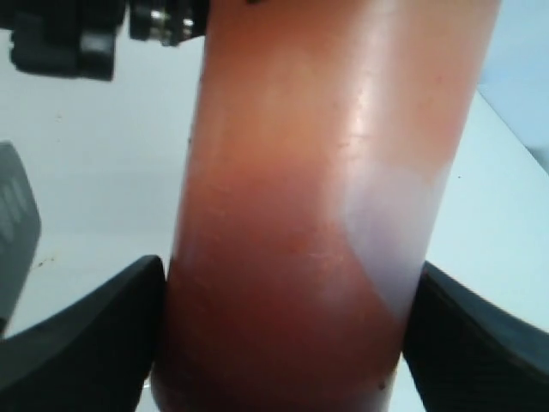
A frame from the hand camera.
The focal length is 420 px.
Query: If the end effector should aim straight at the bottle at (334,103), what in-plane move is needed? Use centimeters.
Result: Right 1.0 cm, up 6.1 cm.
